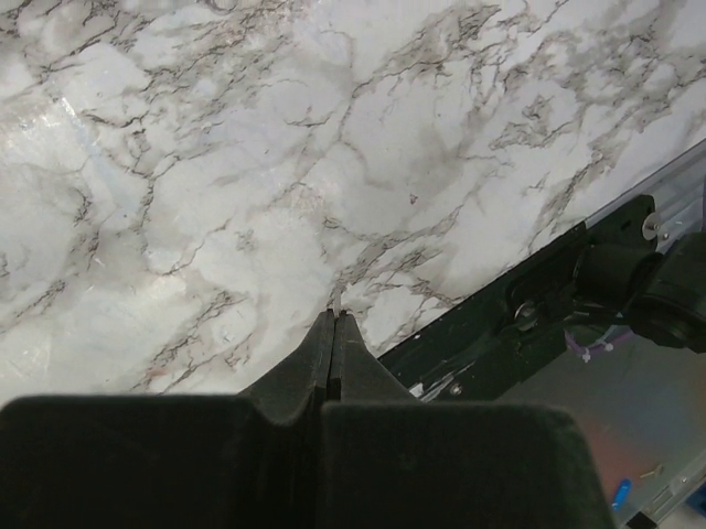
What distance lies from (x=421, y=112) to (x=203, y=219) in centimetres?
17.3

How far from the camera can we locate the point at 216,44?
25.0 centimetres

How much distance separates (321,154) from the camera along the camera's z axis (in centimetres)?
29.4

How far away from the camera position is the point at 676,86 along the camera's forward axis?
42.4cm

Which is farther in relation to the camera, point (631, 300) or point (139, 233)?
point (631, 300)

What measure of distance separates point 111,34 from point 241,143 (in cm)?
8.6

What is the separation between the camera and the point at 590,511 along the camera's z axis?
2.8 cm

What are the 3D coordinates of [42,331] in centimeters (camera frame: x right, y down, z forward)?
(-18.6, 3.6, 25.3)

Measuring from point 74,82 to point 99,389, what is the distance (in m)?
0.185

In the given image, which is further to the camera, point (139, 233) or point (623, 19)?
point (623, 19)

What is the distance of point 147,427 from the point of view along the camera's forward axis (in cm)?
3.2

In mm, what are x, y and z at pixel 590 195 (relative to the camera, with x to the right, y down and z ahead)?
(228, -72, 416)

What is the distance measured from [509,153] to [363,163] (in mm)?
135

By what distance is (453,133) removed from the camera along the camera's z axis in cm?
33.3

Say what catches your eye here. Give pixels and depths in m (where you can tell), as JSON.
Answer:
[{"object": "key", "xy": [337, 305]}, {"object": "black rail", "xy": [519, 320], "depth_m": 0.413}]

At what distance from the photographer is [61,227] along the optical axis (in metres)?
0.243

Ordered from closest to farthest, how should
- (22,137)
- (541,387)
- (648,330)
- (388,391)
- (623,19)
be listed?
1. (388,391)
2. (22,137)
3. (648,330)
4. (623,19)
5. (541,387)

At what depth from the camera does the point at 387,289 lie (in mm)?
347
